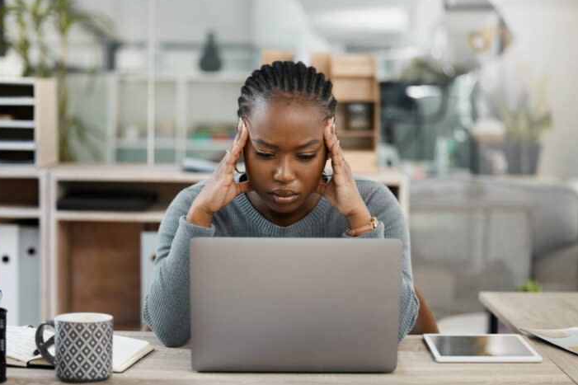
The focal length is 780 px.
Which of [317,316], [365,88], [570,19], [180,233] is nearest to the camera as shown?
[317,316]

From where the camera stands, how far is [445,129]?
156 inches

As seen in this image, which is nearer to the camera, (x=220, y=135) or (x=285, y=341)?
(x=285, y=341)

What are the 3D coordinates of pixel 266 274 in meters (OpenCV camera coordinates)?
(-0.03, 0.13, 1.21)

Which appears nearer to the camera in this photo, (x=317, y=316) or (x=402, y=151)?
(x=317, y=316)

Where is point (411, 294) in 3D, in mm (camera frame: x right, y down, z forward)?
(249, 209, 1580)

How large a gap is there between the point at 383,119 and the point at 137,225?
1360 millimetres

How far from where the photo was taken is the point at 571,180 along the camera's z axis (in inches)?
159

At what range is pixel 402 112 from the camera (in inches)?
157

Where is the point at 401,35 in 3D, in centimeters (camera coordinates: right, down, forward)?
(59, -81, 404)

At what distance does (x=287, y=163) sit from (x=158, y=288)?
37cm

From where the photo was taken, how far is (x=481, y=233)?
4.08m

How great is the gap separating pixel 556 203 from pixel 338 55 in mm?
1517

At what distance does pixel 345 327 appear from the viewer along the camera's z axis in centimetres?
123

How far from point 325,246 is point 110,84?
3191 mm

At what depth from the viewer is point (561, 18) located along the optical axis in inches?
158

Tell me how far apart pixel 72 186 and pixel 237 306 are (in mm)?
2508

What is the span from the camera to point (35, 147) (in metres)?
3.33

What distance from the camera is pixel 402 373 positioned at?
1.28 metres

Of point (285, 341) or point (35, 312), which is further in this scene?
point (35, 312)

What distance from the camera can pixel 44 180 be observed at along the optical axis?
3307 mm

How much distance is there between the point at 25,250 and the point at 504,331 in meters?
2.30

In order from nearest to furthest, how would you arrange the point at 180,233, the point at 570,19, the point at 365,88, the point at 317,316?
the point at 317,316 < the point at 180,233 < the point at 365,88 < the point at 570,19
